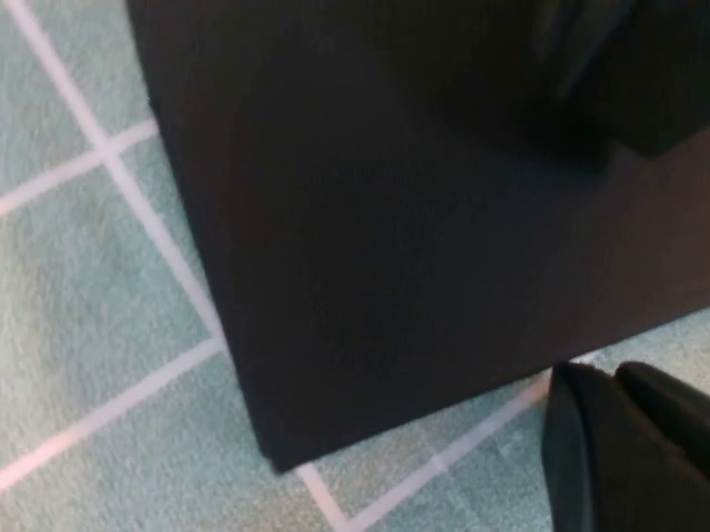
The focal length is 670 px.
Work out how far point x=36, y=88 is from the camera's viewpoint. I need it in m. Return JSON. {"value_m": 0.122}
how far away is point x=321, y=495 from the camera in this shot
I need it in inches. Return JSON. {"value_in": 4.6}
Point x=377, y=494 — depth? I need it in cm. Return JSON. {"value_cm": 11.8}
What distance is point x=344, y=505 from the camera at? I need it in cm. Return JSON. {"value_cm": 11.7}
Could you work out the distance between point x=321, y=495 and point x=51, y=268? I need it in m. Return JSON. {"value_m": 0.061}
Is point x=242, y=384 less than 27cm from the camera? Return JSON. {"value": true}
